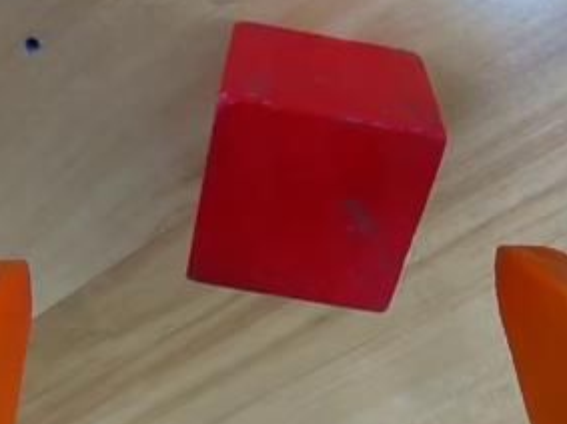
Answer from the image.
Measured across, the red cube at pixel column 319, row 163 comes to 3.9 cm.
From where the picture was taken, the red cube at pixel column 319, row 163 is about 13.7 cm away.
